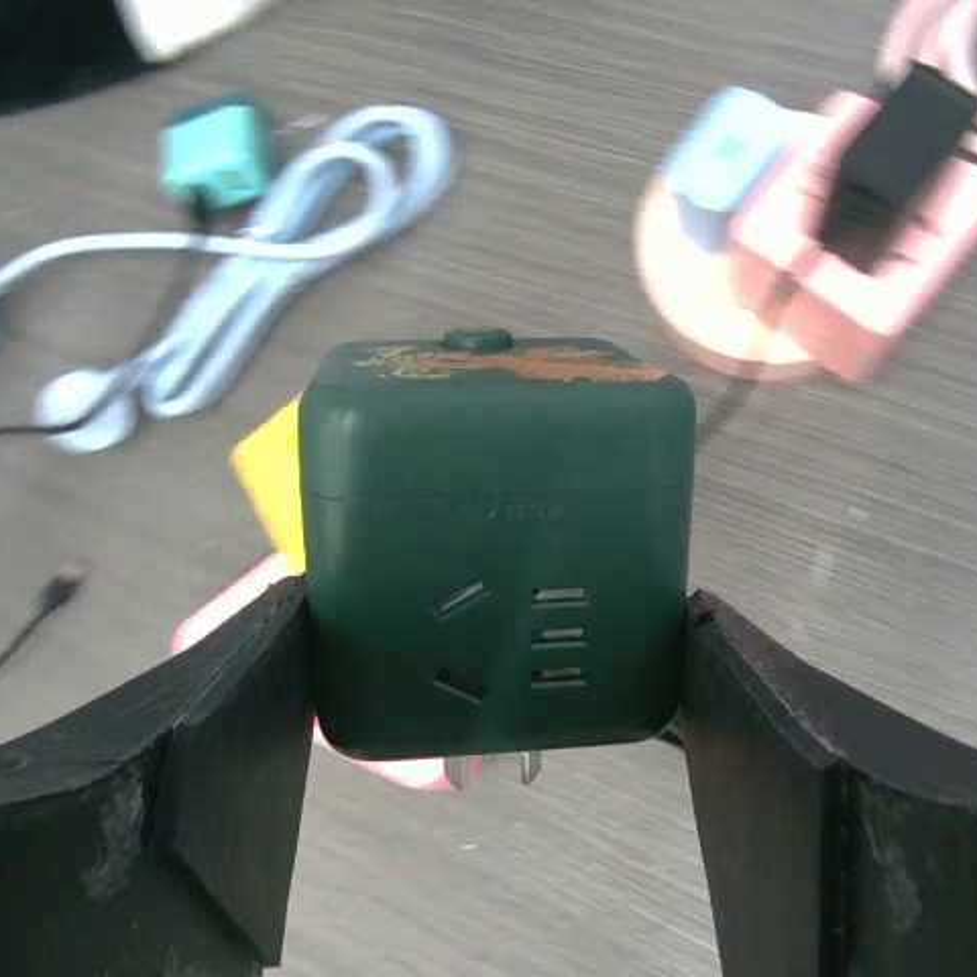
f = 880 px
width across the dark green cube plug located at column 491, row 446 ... 0.054 m
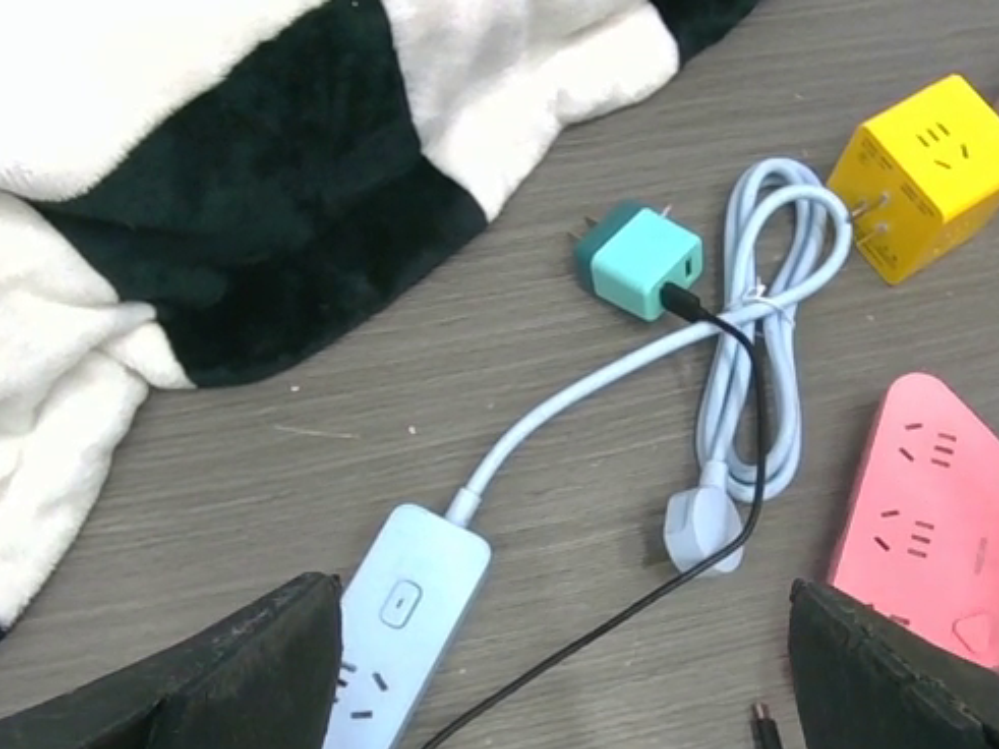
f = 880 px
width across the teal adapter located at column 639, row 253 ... 0.051 m
